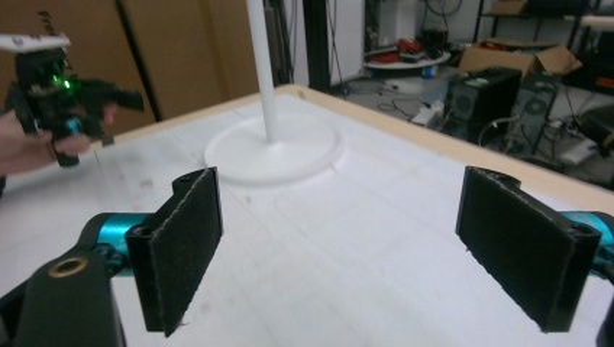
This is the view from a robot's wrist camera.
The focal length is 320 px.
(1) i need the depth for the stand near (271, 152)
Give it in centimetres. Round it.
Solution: 45 cm
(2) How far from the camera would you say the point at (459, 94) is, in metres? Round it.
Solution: 1.56 m
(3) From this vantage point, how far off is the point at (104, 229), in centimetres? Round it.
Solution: 7 cm
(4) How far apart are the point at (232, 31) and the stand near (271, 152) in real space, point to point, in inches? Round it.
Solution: 66 in
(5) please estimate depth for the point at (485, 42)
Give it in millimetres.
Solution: 2518 mm
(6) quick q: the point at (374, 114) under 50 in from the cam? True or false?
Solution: true
